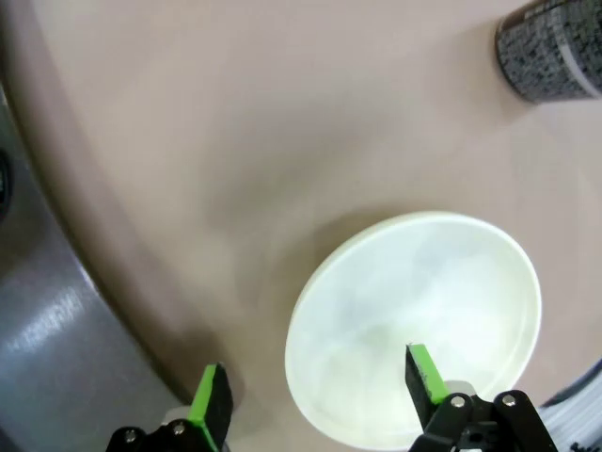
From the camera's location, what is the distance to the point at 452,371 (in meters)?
0.15

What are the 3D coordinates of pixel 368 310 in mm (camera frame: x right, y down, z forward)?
(33, 34, 147)

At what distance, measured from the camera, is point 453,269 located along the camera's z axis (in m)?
0.14

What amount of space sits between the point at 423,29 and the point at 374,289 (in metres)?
0.13

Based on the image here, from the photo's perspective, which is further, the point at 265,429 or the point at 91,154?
the point at 265,429

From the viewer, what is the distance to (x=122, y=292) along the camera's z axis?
0.15m

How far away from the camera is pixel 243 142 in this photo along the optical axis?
0.14 meters

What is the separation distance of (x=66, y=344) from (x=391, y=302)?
0.17m

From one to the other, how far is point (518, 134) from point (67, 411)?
31.8 cm

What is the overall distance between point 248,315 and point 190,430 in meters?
0.08

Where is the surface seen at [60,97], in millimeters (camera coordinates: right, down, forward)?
(-113, -66, 129)

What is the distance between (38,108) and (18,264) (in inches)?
3.14

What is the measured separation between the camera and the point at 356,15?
135mm

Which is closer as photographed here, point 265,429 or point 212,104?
point 212,104

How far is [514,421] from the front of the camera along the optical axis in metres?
0.07

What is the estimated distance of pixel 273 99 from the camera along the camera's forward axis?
0.14 metres

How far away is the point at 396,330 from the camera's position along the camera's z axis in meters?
0.15

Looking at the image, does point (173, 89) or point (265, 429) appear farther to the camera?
point (265, 429)

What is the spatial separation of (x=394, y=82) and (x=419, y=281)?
0.09m

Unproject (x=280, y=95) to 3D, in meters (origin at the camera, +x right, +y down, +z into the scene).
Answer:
(-0.006, -0.060, 0.141)

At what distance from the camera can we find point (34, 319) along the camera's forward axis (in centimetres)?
14.3
